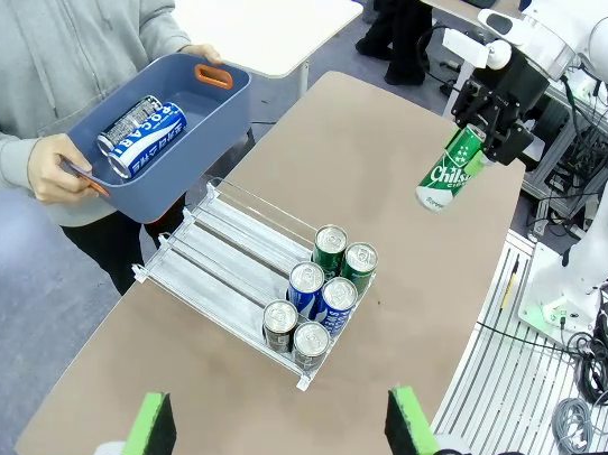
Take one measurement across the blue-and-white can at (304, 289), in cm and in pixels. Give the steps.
True span ≈ 4.6 cm
Opposite edges: (288, 288), (320, 291)
Span in pixels = √((320 - 288)² + (291 - 288)²) = 32 px
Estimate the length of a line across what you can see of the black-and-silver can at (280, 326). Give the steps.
True span ≈ 4.7 cm
Opposite edges: (263, 326), (295, 326)
Span in pixels = 295 - 263 = 32 px
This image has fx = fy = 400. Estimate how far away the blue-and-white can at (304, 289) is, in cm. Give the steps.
Depth = focal length × true span / span in pixels = 400 × 4.6 / 32 = 57.5 cm
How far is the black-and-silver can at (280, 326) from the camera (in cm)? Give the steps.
Depth = focal length × true span / span in pixels = 400 × 4.7 / 32 = 58.8 cm
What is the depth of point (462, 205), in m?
0.83
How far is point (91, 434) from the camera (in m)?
0.61
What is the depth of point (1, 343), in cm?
155.8
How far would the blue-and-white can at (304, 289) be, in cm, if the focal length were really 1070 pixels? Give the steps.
Depth = focal length × true span / span in pixels = 1070 × 4.6 / 32 = 153.8 cm
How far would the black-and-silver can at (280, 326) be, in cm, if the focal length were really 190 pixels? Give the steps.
Depth = focal length × true span / span in pixels = 190 × 4.7 / 32 = 27.9 cm
